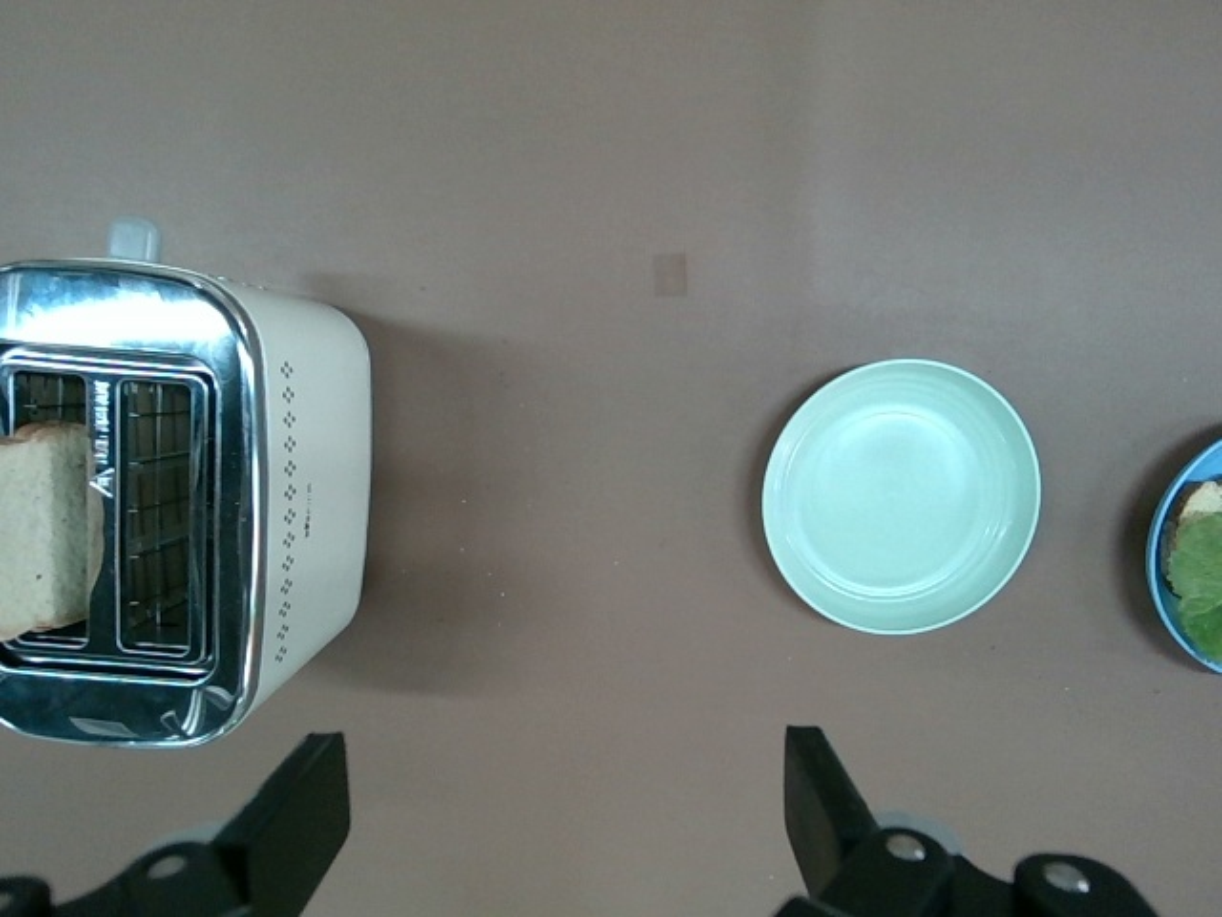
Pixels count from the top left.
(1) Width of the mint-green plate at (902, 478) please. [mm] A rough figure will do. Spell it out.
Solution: Two hundred millimetres
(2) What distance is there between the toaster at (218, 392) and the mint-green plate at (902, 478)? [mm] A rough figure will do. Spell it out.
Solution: Four hundred forty-three millimetres
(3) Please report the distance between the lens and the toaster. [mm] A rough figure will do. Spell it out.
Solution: Three hundred fifty-seven millimetres
